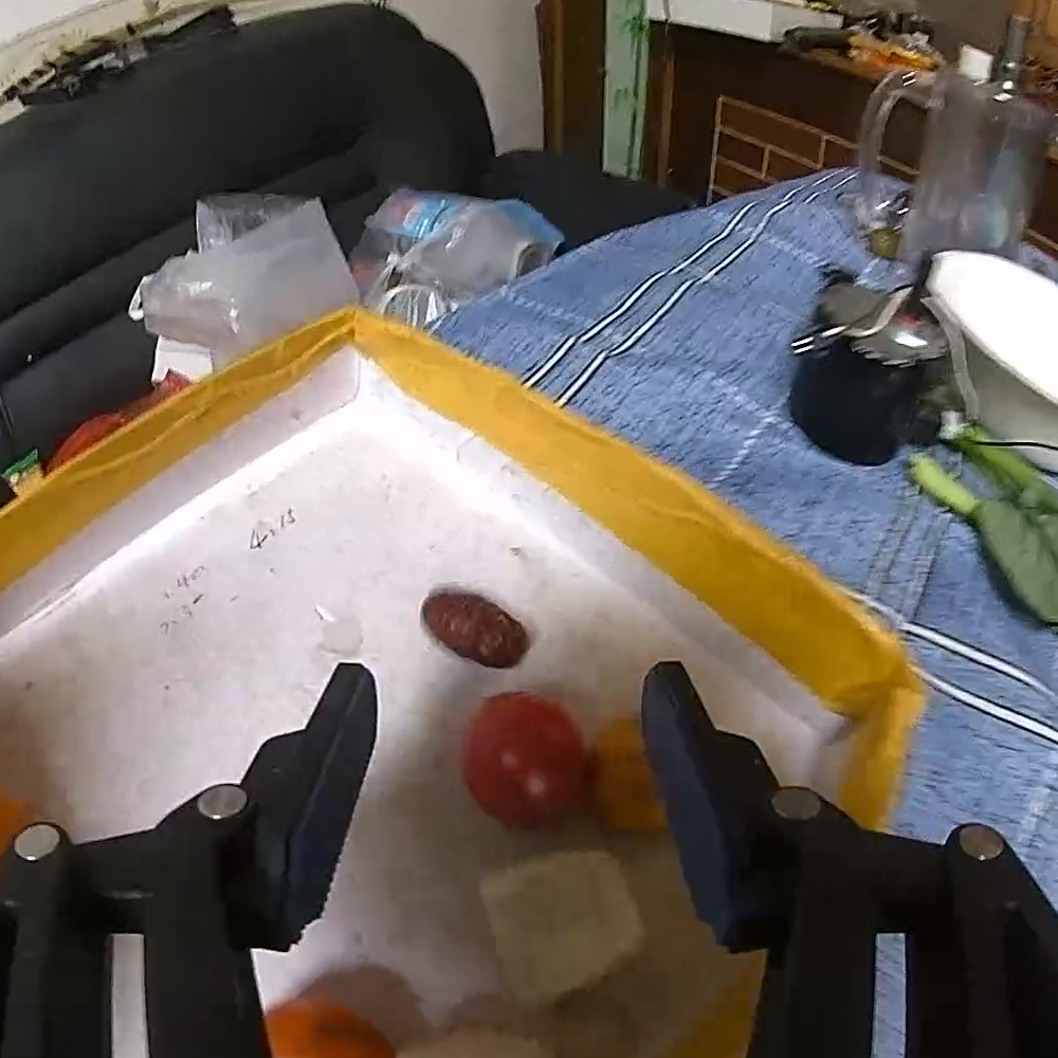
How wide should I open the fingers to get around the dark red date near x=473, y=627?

0.7 in

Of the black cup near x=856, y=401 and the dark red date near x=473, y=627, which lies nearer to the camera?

the dark red date

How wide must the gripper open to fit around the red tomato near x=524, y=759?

1.1 in

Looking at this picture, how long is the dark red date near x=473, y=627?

1.2 in

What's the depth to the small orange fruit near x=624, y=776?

5.0 in

